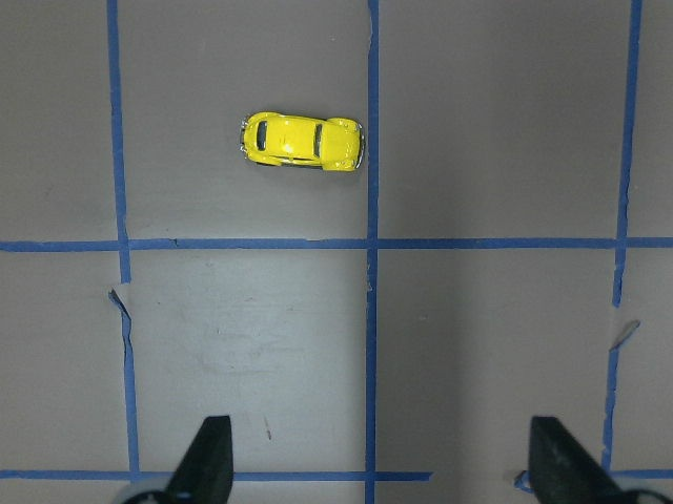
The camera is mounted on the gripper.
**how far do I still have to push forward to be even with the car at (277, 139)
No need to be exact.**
approximately 28cm

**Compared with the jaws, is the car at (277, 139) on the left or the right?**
left

